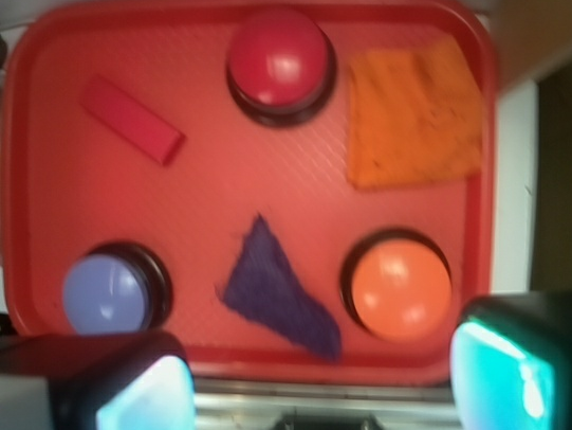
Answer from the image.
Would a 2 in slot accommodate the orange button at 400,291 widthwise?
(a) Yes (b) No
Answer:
(b) No
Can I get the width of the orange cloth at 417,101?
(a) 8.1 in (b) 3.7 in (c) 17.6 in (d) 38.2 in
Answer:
(b) 3.7 in
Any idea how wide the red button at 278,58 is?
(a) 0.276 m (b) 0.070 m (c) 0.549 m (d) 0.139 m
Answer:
(b) 0.070 m
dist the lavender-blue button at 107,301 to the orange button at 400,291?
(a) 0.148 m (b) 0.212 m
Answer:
(b) 0.212 m
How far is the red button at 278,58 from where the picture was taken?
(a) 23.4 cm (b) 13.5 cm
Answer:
(a) 23.4 cm
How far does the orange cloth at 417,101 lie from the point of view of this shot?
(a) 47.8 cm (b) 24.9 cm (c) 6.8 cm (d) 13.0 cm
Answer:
(b) 24.9 cm
